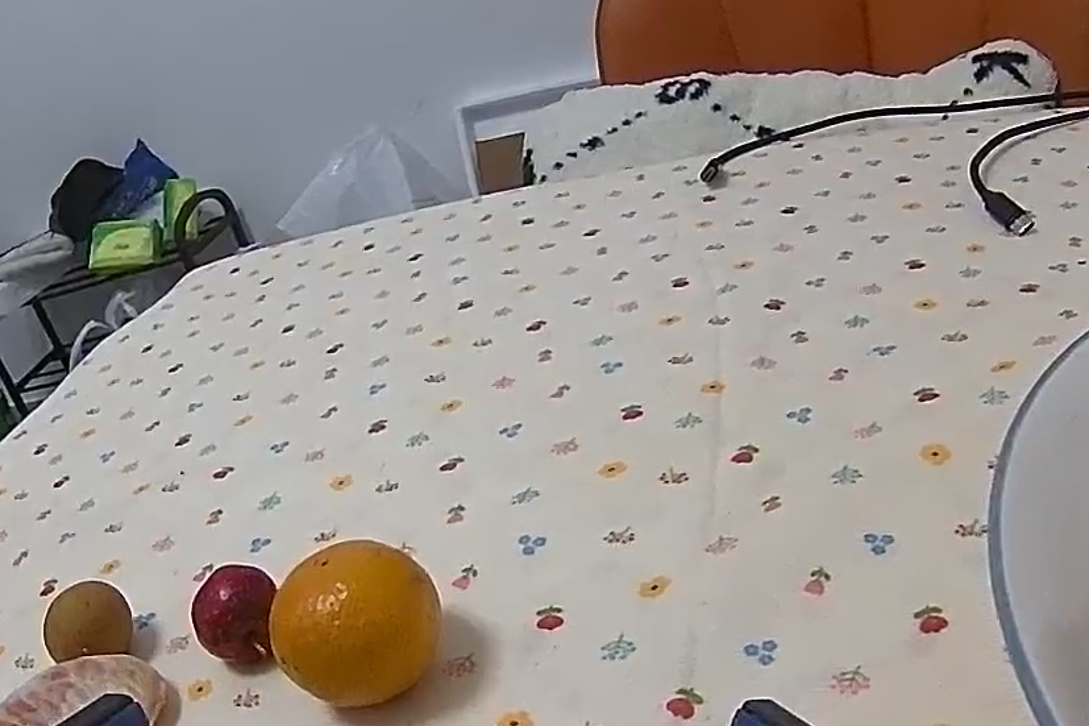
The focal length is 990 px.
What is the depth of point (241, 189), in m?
1.911
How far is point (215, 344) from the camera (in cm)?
45.9
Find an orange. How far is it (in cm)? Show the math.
Position in the image: (353, 621)
Opposite edges: (295, 683), (416, 563)
Size in pixels = √((416 − 295)² + (683 − 563)²) = 170 px
Real size ≈ 3.8 cm
Depth = focal length × real size ÷ size in pixels = 990 × 3.8 ÷ 170 = 22.1 cm
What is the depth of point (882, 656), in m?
0.187
